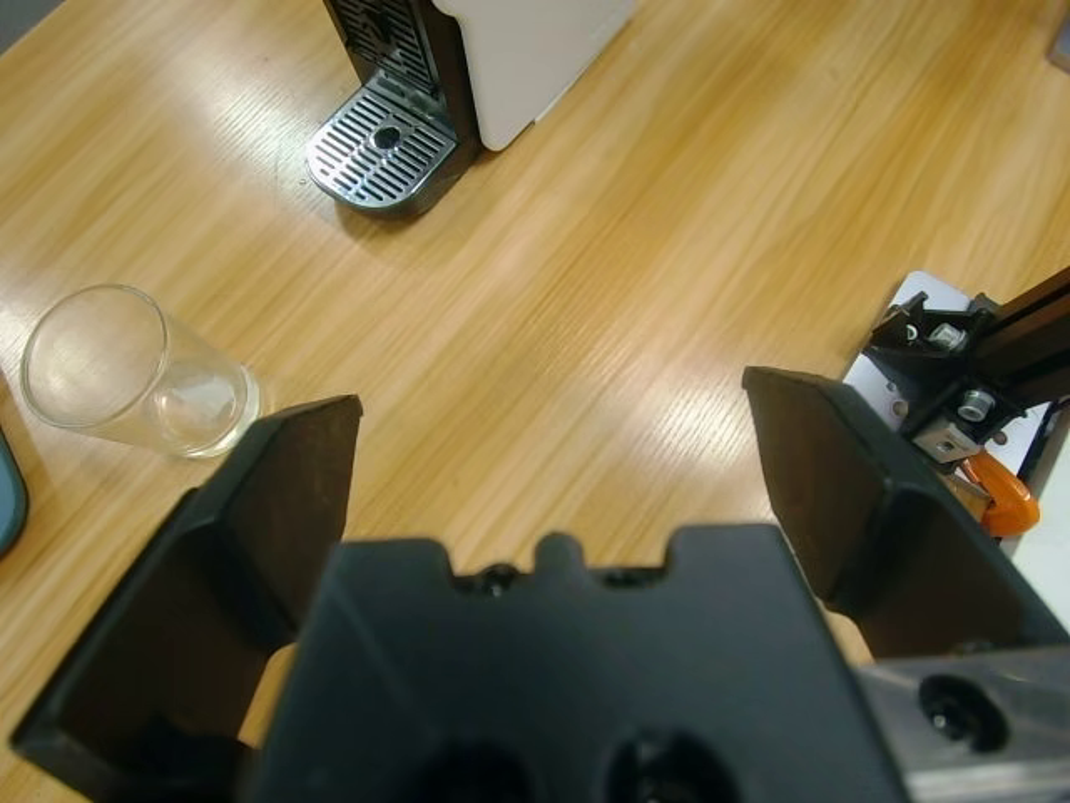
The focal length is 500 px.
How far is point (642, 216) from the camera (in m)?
0.337
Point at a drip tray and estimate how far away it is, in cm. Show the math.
Position in the image: (373, 154)
Edge pixels: (337, 198), (409, 112)
Apparent size = √((409 - 337)² + (198 - 112)²) = 112 px
Physical size ≈ 7.6 cm
Depth = focal length · physical size / apparent size = 500 · 7.6 / 112 = 33.9 cm
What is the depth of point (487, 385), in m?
0.309
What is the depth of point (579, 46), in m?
0.342
